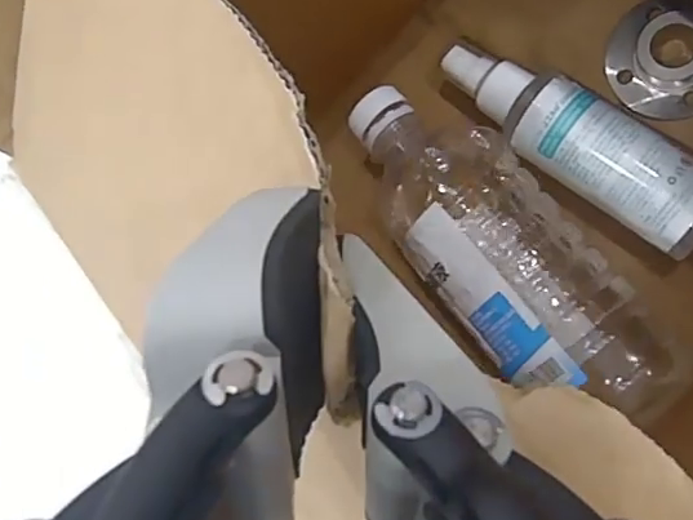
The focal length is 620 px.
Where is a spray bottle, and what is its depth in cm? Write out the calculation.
Location: (612, 151)
Edges: (555, 178), (607, 101)
Apparent size = sqrt((607 - 555)^2 + (178 - 101)^2) = 93 px
Actual size: about 3.8 cm
Depth = focal length * actual size / apparent size = 620 * 3.8 / 93 = 25.3 cm
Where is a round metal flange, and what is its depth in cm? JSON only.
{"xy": [675, 57], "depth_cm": 26.5}
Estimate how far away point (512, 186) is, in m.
0.272
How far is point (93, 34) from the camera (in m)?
0.163
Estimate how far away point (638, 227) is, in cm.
25.7
